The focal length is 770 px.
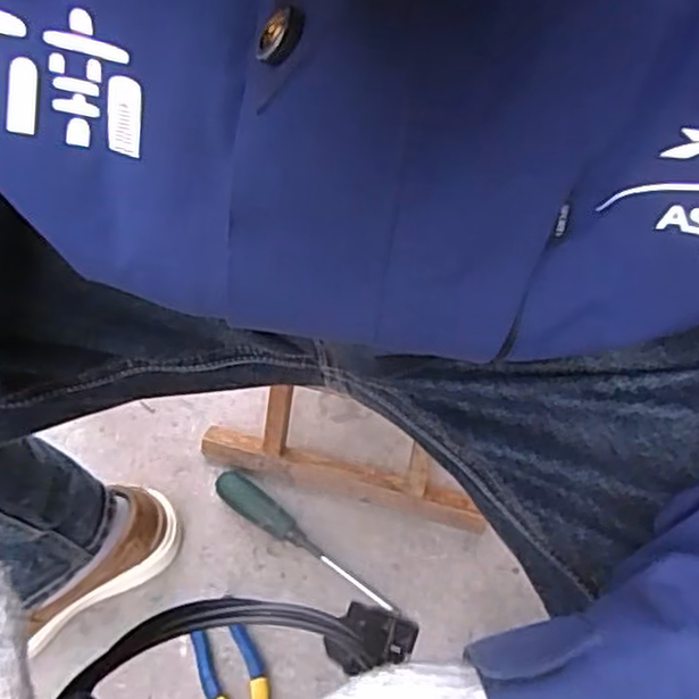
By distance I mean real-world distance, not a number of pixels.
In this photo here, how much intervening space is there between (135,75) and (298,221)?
0.06m

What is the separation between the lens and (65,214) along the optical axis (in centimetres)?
25.4

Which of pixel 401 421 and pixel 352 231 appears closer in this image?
pixel 352 231

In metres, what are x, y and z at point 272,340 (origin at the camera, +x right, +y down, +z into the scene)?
(-0.046, -0.005, 0.459)

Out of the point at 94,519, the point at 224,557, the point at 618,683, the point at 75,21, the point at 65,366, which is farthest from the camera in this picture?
the point at 224,557

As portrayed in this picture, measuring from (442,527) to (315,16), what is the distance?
0.65 metres

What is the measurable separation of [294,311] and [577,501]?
18.2 centimetres

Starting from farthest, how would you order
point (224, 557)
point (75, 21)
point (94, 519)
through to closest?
point (224, 557) → point (94, 519) → point (75, 21)

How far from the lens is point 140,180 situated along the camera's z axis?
24.5 cm

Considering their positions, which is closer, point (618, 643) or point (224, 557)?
point (618, 643)

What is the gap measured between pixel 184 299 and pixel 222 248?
27mm

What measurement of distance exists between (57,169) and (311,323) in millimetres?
95

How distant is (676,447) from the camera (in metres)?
0.35

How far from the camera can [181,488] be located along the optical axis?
830 millimetres

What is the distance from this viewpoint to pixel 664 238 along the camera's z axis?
0.804 feet

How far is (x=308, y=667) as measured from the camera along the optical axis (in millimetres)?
736

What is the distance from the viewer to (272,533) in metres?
0.78

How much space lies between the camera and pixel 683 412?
1.151 ft

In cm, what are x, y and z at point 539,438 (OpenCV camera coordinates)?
(9.6, 4.5, 38.9)

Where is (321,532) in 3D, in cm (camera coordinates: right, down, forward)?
(-2.9, 18.6, 79.0)

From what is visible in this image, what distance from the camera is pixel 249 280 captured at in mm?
255

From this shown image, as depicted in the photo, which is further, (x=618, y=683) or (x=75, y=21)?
(x=75, y=21)

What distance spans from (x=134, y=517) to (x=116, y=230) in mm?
518
